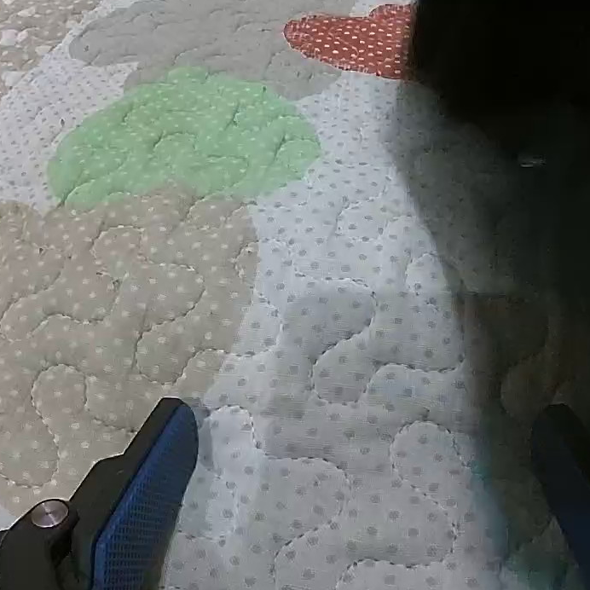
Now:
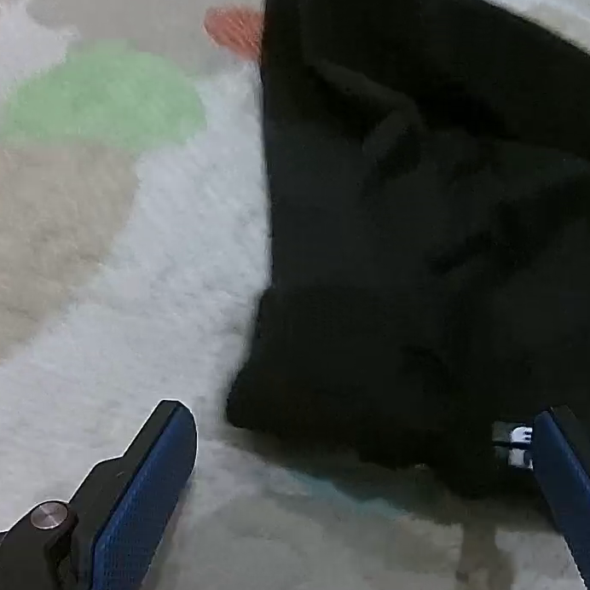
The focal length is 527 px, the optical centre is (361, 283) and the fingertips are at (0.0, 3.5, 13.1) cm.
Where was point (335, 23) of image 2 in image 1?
[433, 16]
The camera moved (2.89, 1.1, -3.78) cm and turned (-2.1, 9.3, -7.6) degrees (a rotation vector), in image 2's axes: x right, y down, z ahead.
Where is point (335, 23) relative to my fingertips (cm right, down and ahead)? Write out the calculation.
In image 1: (433, 16)
Lens distortion: too large to triangulate
Estimated depth ≈ 19.6 cm
Right of the camera ≈ -1.1 cm
Down from the camera ≈ -10.6 cm
From the fingertips = (right, down, depth) - fingertips = (-1.1, -10.6, 19.6) - (0.0, 3.5, 13.1) = (-1.1, -14.1, 6.5) cm
Between the fingers? no
